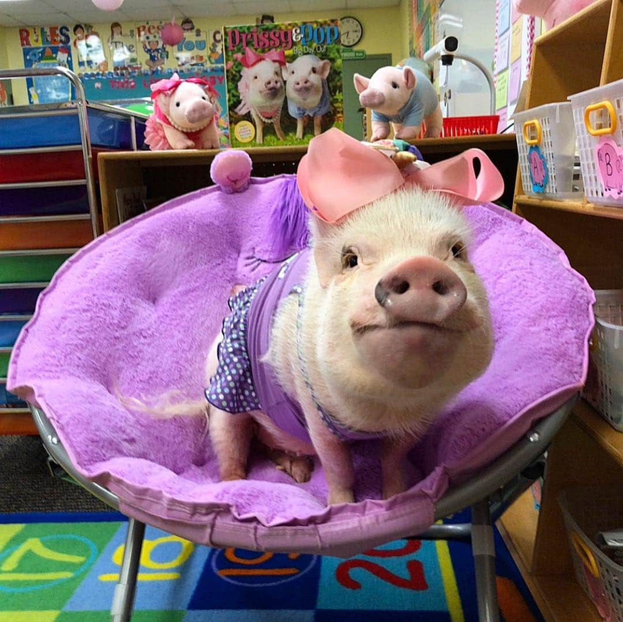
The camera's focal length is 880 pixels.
(1) real length of the large pink bow at (379, 176)? Tell me briefly.
Solution: Roughly 0.24 m at its longest.
(2) Do you know how wide the book cover is? Tell me briefly.
Solution: About 0.27 m, judging by the image.
(3) Tell me the width of the stuffed pig toy at (400, 102) in the real world. Tell me briefly.
Solution: About 0.19 m, judging by the image.
(4) The red plastic basket at (470, 125) from the stuffed pig toy at (400, 102), distance? Tell me briefly.
Solution: 0.23 m or so.
(5) Range to the book cover? Tell me briefly.
Solution: Roughly 1.79 m from the viewpoint.
